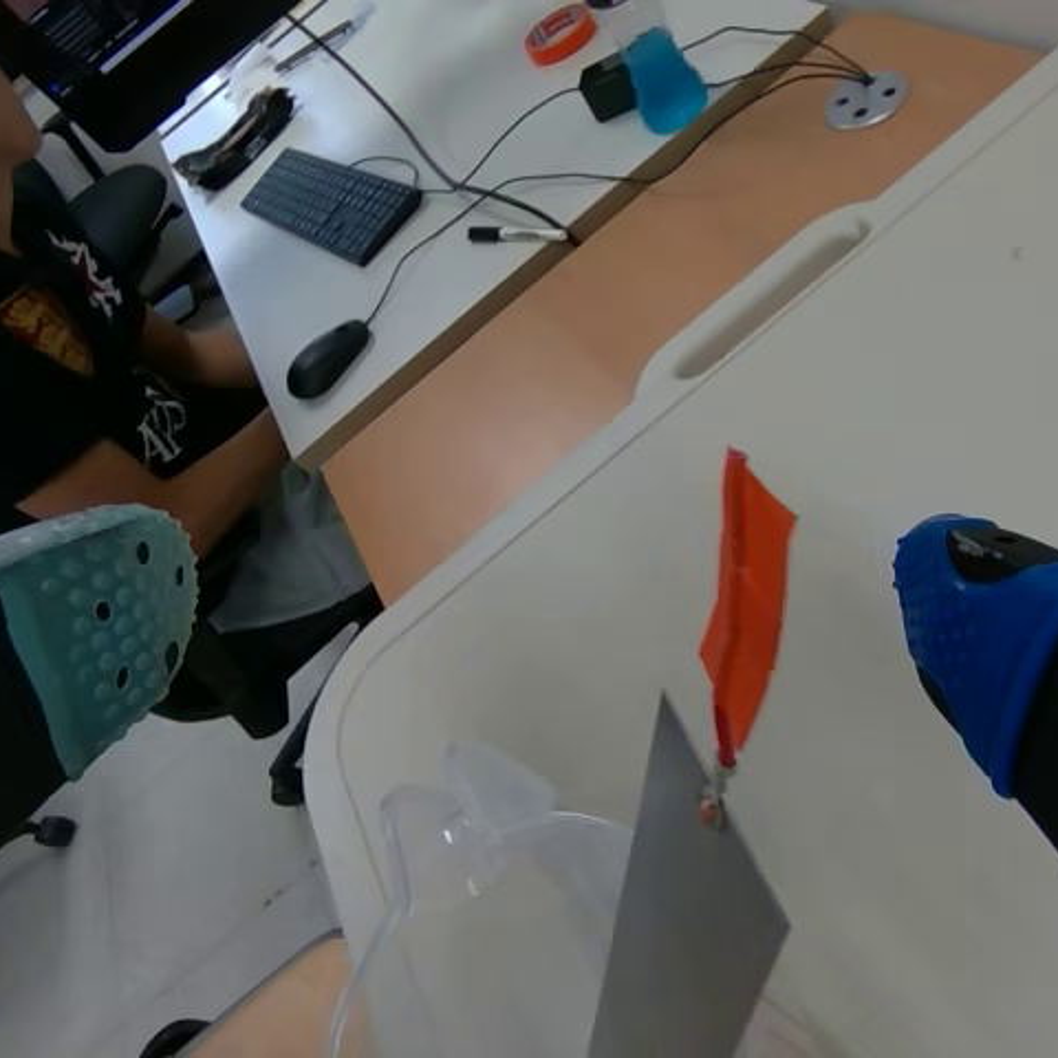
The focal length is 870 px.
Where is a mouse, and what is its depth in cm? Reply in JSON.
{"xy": [331, 353], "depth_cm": 87.8}
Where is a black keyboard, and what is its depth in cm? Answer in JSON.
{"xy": [344, 210], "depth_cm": 105.1}
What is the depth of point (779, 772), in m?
0.260
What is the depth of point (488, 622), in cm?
33.5
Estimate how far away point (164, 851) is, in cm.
159.2
